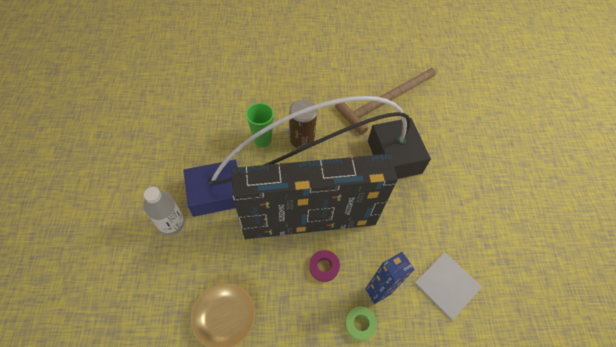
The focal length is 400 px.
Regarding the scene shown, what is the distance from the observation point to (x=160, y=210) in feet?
2.63

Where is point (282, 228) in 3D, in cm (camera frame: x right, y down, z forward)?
(-5.6, 11.9, 86.7)

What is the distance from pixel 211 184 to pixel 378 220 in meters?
0.40

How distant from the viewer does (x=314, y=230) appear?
90.4cm

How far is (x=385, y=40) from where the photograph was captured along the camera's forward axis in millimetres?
1239

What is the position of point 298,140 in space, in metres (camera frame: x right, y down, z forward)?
(-0.023, -0.083, 0.987)

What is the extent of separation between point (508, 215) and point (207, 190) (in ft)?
2.34

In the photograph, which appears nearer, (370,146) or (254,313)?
(254,313)

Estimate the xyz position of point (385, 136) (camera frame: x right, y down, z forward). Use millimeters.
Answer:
(189, -91, 965)

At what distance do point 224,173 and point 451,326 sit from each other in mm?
591

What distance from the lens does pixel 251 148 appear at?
3.345 feet

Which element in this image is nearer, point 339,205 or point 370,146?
point 339,205

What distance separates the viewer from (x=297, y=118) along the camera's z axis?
92.2cm

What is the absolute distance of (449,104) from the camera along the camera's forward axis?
1119 millimetres

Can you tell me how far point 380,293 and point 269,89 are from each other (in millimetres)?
635

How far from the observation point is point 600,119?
1114 millimetres

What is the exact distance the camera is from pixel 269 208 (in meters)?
0.77

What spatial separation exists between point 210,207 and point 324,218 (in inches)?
10.27

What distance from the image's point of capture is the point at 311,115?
3.040ft

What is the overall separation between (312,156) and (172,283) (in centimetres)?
44.3
